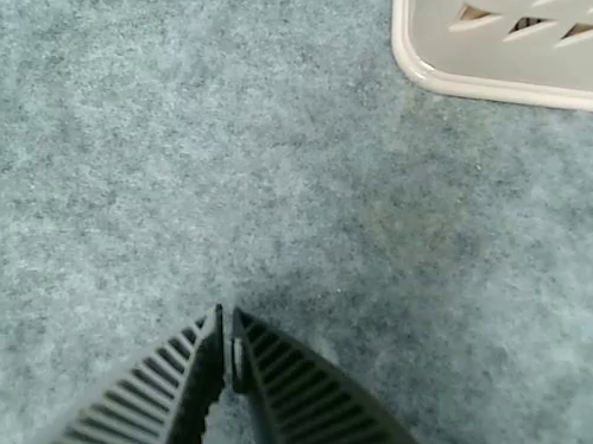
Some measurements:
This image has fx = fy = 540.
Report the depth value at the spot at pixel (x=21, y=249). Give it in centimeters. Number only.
14.7
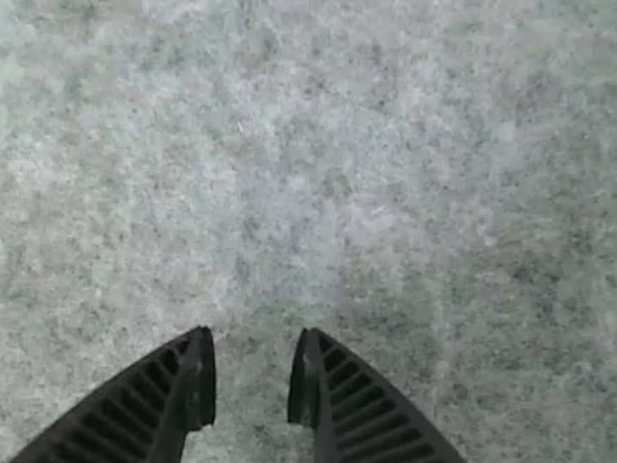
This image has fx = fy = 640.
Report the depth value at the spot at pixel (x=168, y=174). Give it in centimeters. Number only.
14.0
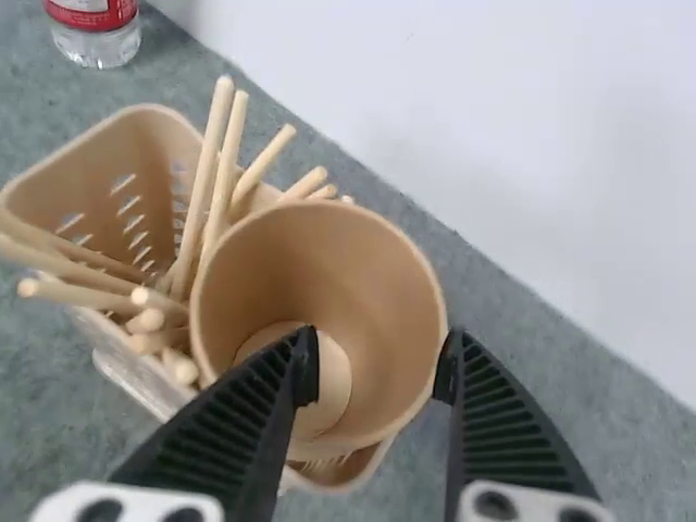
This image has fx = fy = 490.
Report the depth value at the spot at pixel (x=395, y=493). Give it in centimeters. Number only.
30.4
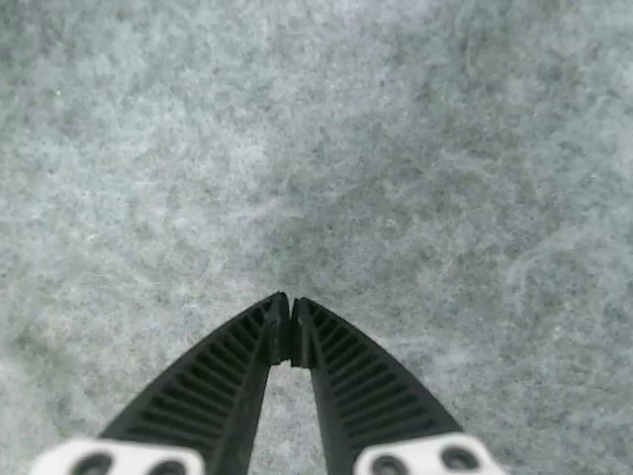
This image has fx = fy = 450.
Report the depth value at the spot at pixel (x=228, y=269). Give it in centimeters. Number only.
12.8
